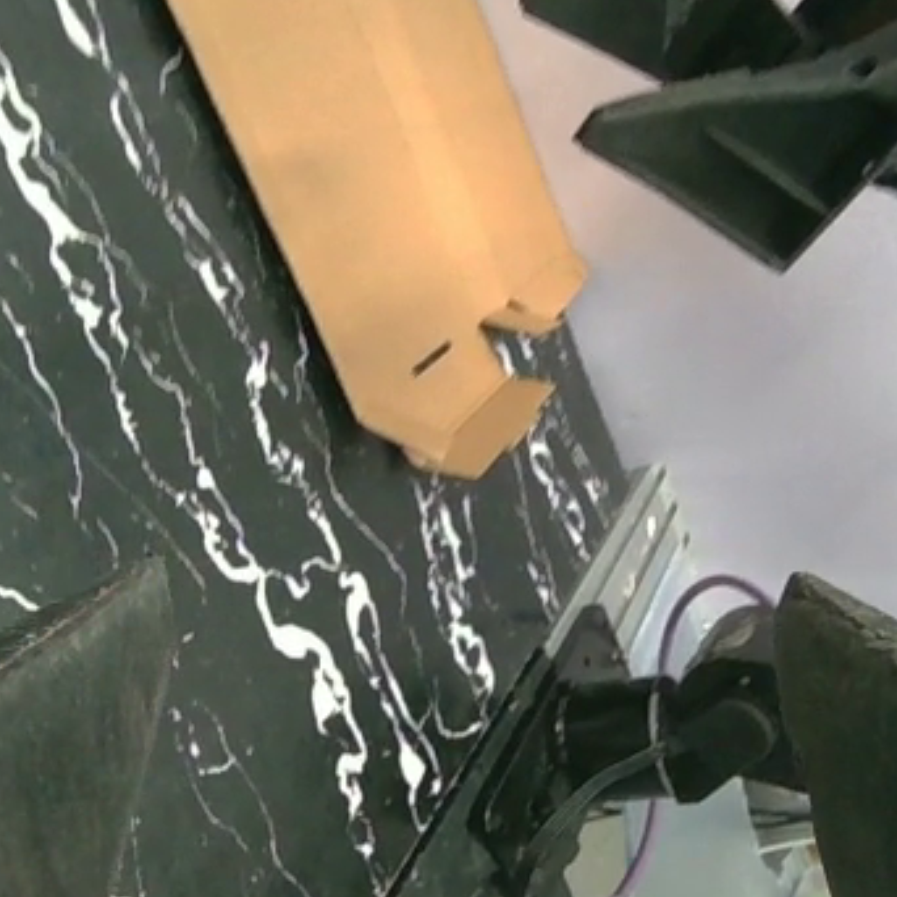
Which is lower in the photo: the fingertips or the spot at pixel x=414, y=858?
The spot at pixel x=414, y=858.

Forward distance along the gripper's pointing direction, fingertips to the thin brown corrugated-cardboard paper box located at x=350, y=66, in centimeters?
About 40.8 cm.

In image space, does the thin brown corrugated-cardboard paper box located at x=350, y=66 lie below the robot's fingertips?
No.

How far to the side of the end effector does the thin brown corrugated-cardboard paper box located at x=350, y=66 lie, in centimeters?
6.7 cm left.

